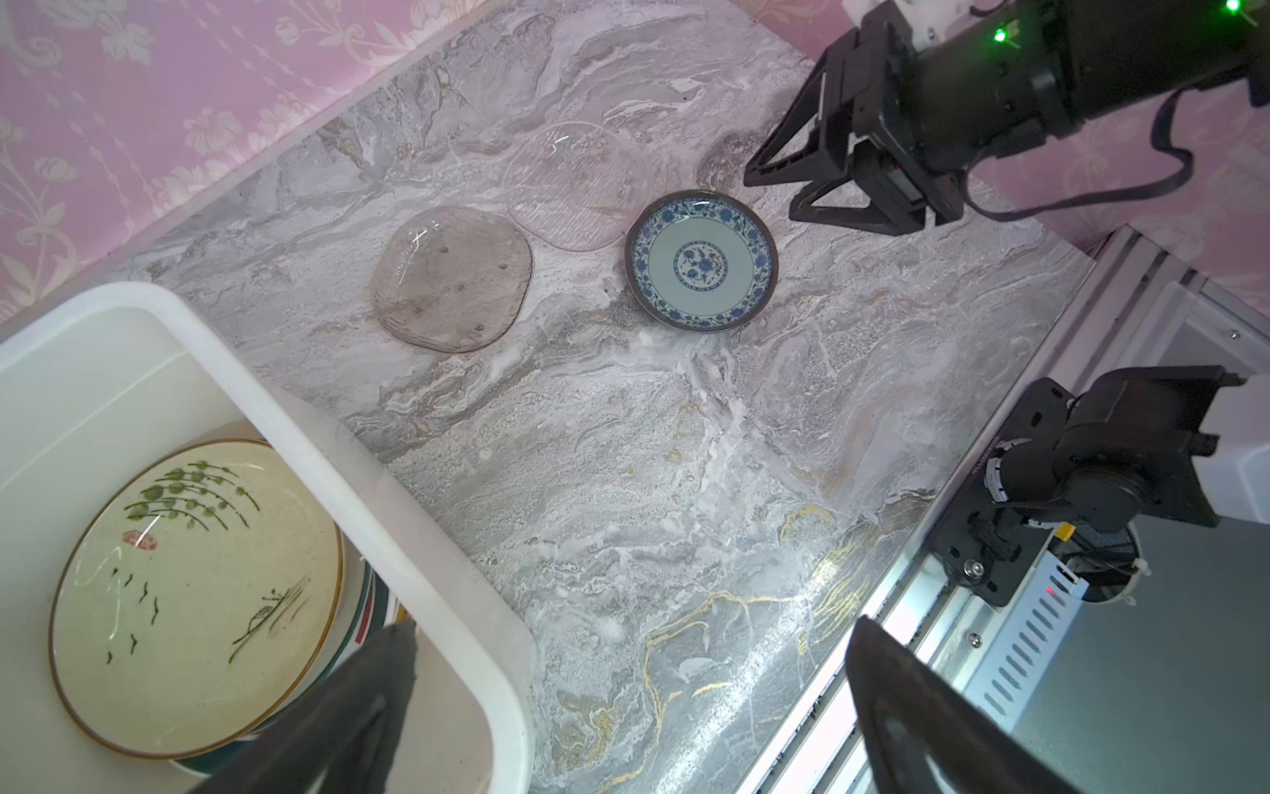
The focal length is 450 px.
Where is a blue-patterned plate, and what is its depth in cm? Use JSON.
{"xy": [698, 243], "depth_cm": 45.7}
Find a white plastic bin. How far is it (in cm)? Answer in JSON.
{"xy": [126, 382], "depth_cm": 26.4}
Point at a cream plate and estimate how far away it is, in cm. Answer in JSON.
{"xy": [196, 602], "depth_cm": 30.1}
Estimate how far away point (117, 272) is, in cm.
43.9
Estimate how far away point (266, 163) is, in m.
0.482
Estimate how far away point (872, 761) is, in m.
0.087
